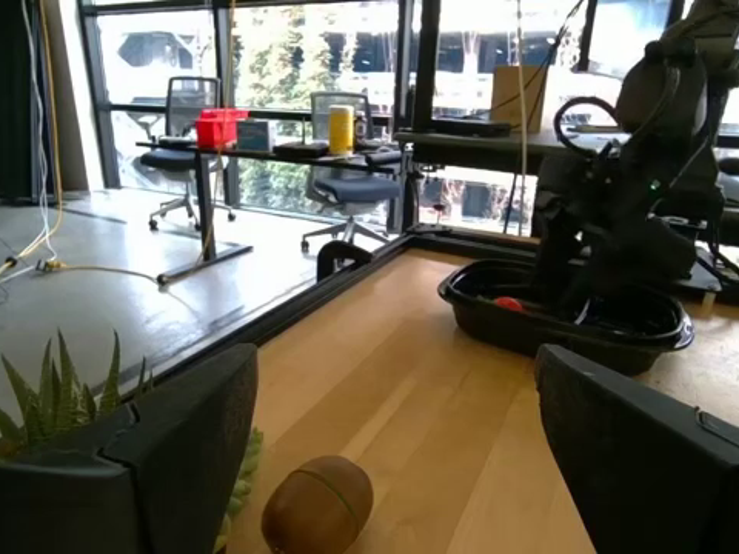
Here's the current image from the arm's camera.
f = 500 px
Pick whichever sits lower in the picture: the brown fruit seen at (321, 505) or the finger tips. the brown fruit seen at (321, 505)
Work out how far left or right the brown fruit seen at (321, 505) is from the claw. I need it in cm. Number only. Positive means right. -3
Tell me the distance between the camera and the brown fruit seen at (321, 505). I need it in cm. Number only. 26
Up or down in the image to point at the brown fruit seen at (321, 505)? down
